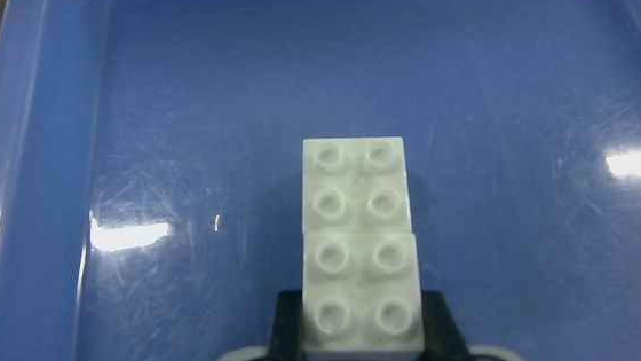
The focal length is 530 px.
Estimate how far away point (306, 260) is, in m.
0.149
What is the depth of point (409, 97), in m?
0.202
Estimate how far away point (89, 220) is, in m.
0.179
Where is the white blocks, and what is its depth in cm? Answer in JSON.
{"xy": [361, 248], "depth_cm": 15.0}
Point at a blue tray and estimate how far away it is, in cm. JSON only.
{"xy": [45, 144], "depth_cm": 17.1}
